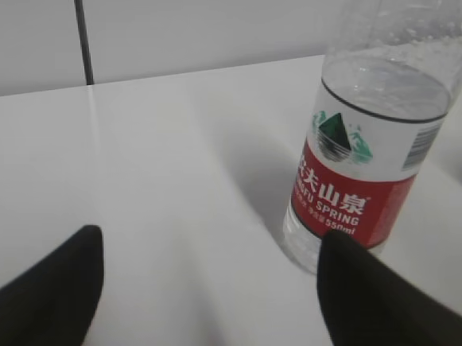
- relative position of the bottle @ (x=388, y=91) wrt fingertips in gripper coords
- 2.9in to the right, then 1.3in up, then 2.5in forward
